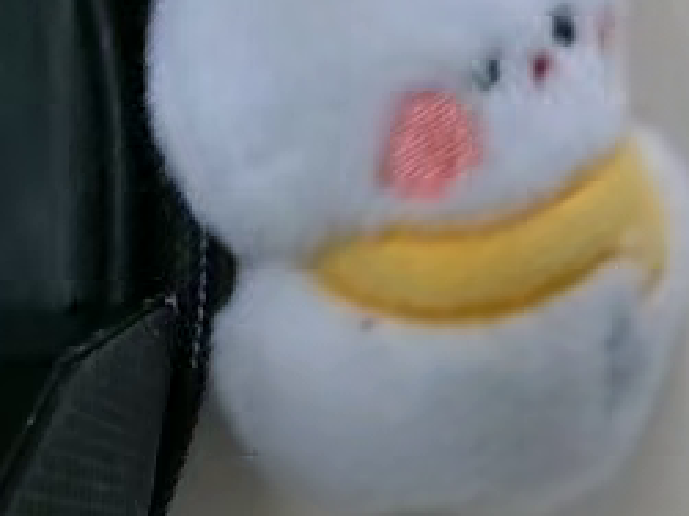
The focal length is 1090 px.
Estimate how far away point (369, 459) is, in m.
0.10
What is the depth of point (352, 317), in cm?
9.4
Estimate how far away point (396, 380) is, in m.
0.10
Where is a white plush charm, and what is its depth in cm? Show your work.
Location: (429, 182)
Edges: (197, 216), (631, 116)
Span in the image = sqrt((631 - 197)^2 + (216 - 116)^2) = 445 px
Physical span ≈ 3.9 cm
Distance = focal length * physical span / span in the image = 1090 * 3.9 / 445 = 9.6 cm
